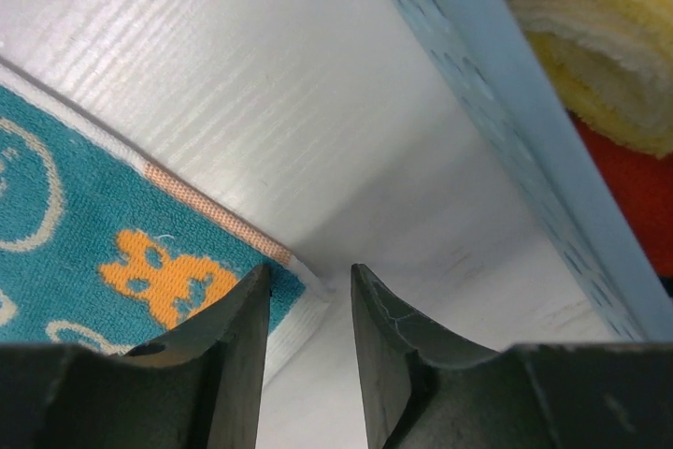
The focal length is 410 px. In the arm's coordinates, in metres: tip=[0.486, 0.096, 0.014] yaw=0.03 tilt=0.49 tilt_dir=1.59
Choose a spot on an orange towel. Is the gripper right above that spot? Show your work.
Orange towel: at (661, 187)
Going straight down, the gripper lands at: (309, 266)
Offset right in the image ≈ 0.078 m
Offset up in the image ≈ 0.047 m
Image right, in the arm's axes = (cos(yaw), sin(yaw)) = (cos(0.03), sin(0.03)) = (1.000, 0.030)
Image up, in the arm's axes = (-sin(yaw), cos(yaw)) = (-0.030, 1.000)
Move = offset right · image right + offset up · image up = 0.078 · (1.000, 0.030) + 0.047 · (-0.030, 1.000) = (0.077, 0.049) m
New position = tip + move = (0.486, 0.096) + (0.077, 0.049) = (0.563, 0.145) m
Distance to move = √(0.077² + 0.049²) = 0.091 m
Lined up (within 0.02 m)? 0.091 ≥ 0.02, so no
